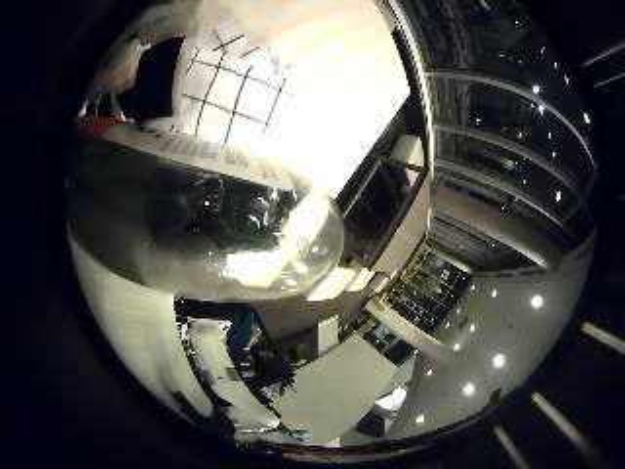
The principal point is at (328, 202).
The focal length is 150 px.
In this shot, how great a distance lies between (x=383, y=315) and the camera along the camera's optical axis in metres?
3.510

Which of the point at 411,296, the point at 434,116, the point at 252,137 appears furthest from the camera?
the point at 411,296

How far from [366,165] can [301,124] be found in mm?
1307

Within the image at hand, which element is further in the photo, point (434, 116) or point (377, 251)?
point (434, 116)

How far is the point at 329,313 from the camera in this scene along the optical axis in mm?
2350

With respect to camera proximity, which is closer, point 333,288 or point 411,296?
point 333,288

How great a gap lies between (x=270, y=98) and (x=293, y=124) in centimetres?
7.1

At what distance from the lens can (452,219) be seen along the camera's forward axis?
2.791m

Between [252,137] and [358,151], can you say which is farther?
[358,151]

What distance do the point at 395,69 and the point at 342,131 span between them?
1.247ft

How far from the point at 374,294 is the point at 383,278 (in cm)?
116.6

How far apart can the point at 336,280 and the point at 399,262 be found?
2.560 feet

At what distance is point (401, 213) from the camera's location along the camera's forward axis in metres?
1.090

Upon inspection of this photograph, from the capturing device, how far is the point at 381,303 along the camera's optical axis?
3.758 m

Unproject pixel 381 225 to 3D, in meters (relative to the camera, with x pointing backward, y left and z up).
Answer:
(-2.281, -0.763, -0.542)

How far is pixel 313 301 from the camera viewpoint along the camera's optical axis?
1785mm

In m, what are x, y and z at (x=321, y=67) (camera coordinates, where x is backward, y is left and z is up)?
(-0.269, 0.030, 0.281)

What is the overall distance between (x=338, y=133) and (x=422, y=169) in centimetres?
107.3

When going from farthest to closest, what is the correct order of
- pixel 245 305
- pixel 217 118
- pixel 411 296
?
pixel 411 296 → pixel 245 305 → pixel 217 118

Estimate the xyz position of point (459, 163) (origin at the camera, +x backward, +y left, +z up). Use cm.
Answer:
(-223.6, -239.0, 54.9)

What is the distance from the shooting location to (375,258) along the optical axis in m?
1.011

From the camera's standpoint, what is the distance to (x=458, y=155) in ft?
7.219

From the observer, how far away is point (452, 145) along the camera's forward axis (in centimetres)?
213.1
